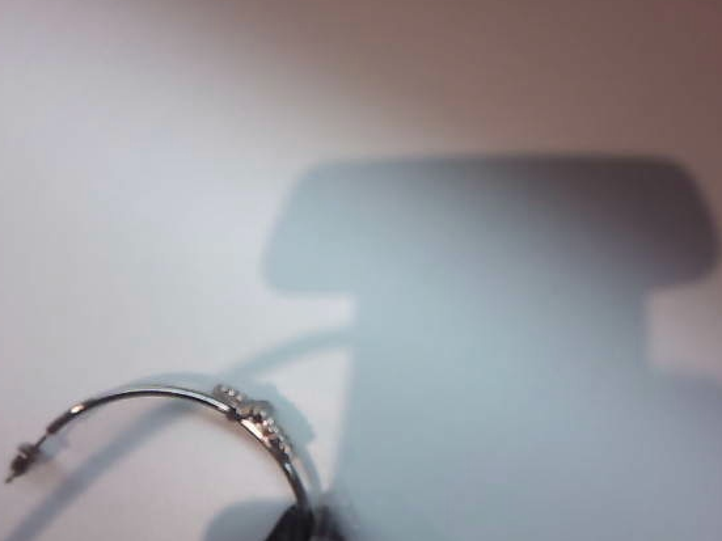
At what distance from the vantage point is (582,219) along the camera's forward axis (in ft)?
0.372

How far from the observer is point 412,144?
118 mm

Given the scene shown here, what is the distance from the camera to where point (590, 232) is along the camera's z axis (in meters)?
0.113

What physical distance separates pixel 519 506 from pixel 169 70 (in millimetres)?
109

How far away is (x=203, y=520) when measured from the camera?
10.6 centimetres

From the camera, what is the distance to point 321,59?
12.3cm

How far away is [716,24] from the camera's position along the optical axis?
119 millimetres

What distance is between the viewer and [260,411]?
0.355ft

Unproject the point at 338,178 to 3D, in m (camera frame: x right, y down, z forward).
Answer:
(-0.004, -0.018, 0.118)

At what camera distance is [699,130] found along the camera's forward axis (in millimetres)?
115

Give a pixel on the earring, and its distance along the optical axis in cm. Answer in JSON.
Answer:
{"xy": [165, 392], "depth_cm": 11.1}

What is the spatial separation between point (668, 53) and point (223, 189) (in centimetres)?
9.2

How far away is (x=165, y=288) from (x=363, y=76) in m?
0.058

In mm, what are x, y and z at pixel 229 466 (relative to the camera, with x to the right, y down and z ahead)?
(-24, 36, 108)

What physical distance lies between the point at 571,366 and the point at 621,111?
0.051m
